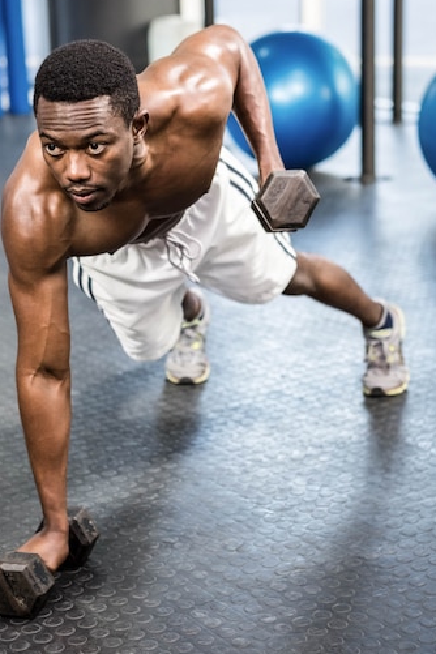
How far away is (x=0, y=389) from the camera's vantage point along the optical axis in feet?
8.68

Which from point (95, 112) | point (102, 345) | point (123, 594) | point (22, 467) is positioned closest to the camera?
point (95, 112)

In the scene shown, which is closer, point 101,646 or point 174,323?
point 101,646

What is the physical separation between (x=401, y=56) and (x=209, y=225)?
3.20 meters

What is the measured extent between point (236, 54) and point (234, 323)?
4.13ft

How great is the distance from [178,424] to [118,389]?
0.85 feet

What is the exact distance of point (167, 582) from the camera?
182 cm

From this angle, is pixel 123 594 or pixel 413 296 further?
pixel 413 296

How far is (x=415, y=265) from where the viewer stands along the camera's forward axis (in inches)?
136

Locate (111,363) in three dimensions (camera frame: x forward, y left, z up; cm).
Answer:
(280, 26, -9)

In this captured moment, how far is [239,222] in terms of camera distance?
214 cm

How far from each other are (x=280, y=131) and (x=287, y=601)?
8.91ft

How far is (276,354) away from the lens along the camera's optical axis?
2807 mm

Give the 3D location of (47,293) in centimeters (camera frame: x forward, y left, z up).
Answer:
(169, 25, 5)

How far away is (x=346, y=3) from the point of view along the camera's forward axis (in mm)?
9305

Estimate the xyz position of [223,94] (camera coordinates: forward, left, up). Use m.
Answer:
(1.77, -0.01, 0.35)

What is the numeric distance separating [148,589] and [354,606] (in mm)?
317

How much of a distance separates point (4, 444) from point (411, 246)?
68.8 inches

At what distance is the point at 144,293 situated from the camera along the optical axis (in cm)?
212

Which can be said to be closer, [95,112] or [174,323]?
[95,112]

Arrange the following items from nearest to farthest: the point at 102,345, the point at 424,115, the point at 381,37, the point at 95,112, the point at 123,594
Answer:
the point at 95,112 → the point at 123,594 → the point at 102,345 → the point at 424,115 → the point at 381,37

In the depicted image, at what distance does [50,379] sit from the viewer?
5.76ft

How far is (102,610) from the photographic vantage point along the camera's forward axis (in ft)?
5.75
